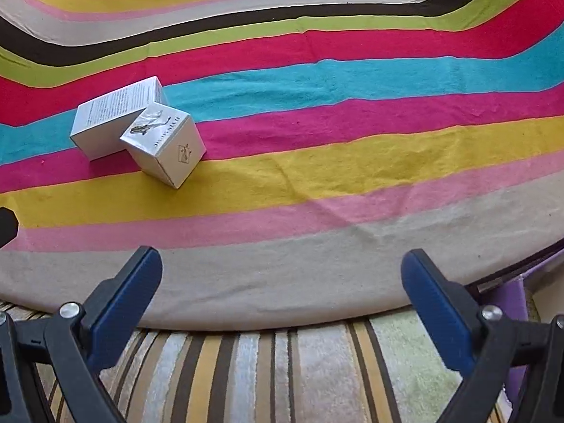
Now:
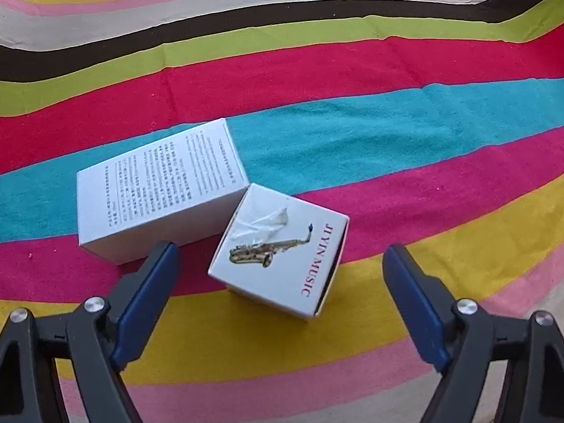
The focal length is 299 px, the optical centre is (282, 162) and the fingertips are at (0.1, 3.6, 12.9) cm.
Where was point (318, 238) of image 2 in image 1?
[171, 122]
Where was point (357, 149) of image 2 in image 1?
[243, 100]
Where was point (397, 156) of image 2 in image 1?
[271, 104]
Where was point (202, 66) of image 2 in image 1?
[169, 56]
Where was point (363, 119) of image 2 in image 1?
[255, 82]
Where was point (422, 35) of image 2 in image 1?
[341, 27]
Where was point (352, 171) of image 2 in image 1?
[235, 112]
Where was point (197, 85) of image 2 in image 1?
[162, 67]
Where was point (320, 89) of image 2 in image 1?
[235, 66]
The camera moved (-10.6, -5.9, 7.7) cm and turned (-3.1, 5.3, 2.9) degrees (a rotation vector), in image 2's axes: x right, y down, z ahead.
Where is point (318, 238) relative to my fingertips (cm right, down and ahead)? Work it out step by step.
Same point in image 1: (171, 122)
Lens distortion: small
With the camera's turn undone = (171, 122) rotated by (3.1, -5.3, -2.9) degrees = (135, 110)
Parallax in x = 135 - 318 = -183 px
Pixels from centre = 135 - 282 = -147 px
Depth = (focal length * move right - pixels from centre * move ahead) / parallax = (299 * (-10.6) - (-147) * 7.7) / (-183) = (-3169.4 - (-1131.9)) / (-183) = -2037.5 / (-183) = 11.1 cm
Right of the camera = (x - centre x) * depth / focal length = (318 - 282) * 11.1 / 299 = 1.3 cm
Down from the camera = (y - centre y) * depth / focal length = (238 - 162) * 11.1 / 299 = 2.8 cm
Offset = (right, down, depth) - fingertips = (1.3, 2.8, 11.1) - (0.1, 3.6, 12.9) = (1.2, -0.8, -1.8) cm
Between the fingers? maybe
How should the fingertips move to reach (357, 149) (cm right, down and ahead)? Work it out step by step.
Same point in image 1: (243, 100)
Lens distortion: small
With the camera's turn undone = (243, 100) rotated by (3.1, -5.3, -2.9) degrees = (210, 85)
Parallax in x = 210 - 357 = -147 px
Pixels from centre = 210 - 282 = -72 px
Depth = (focal length * move right - pixels from centre * move ahead) / parallax = (299 * (-10.6) - (-72) * 7.7) / (-147) = (-3169.4 - (-554.4)) / (-147) = -2615 / (-147) = 17.8 cm
Right of the camera = (x - centre x) * depth / focal length = (357 - 282) * 17.8 / 299 = 4.5 cm
Down from the camera = (y - centre y) * depth / focal length = (149 - 162) * 17.8 / 299 = -0.8 cm
Offset = (right, down, depth) - fingertips = (4.5, -0.8, 17.8) - (0.1, 3.6, 12.9) = (4.4, -4.4, 4.9) cm
Between the fingers? no
